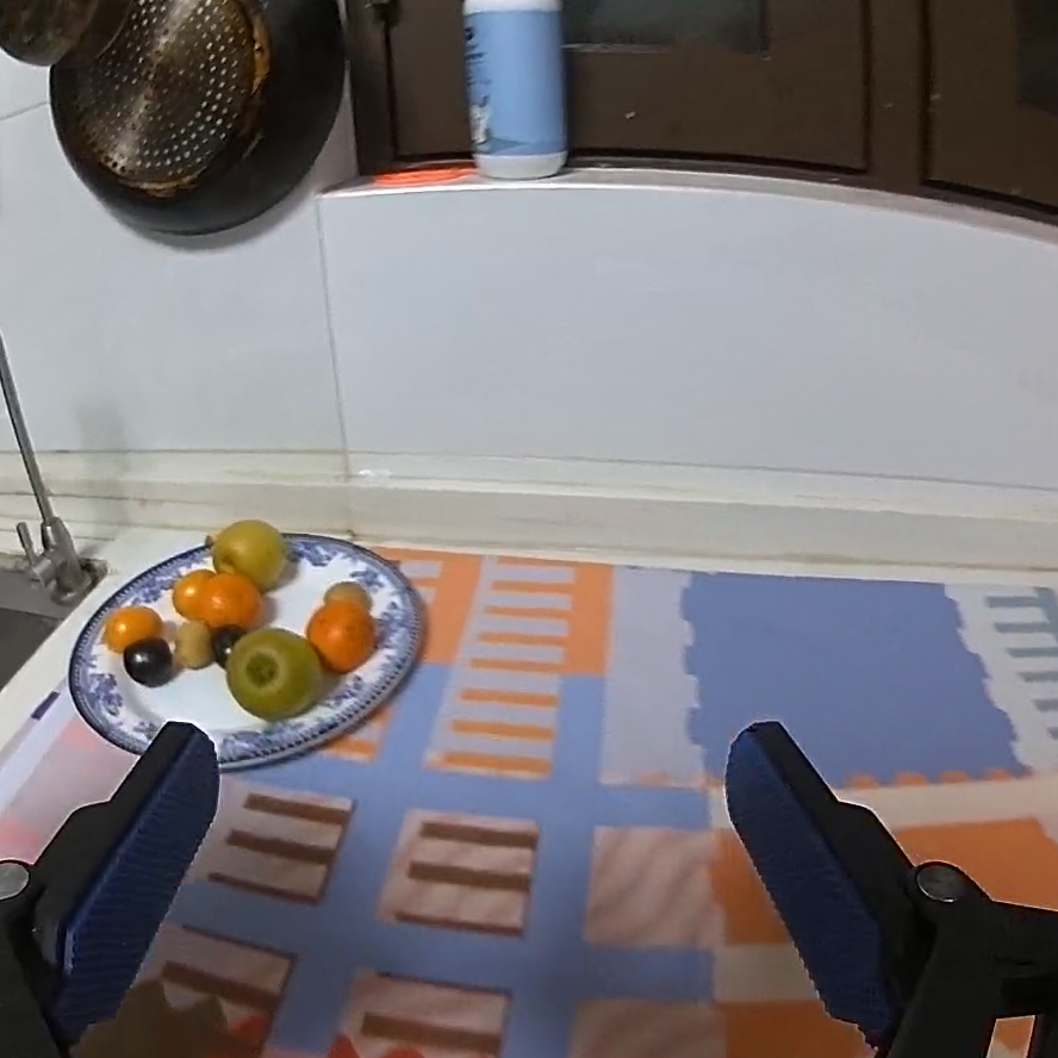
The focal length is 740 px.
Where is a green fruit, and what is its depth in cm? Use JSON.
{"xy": [272, 667], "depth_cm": 35.2}
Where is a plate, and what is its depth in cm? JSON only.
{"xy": [126, 710], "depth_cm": 36.7}
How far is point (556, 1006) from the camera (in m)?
0.229
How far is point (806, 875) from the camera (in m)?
0.081
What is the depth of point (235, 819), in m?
0.314
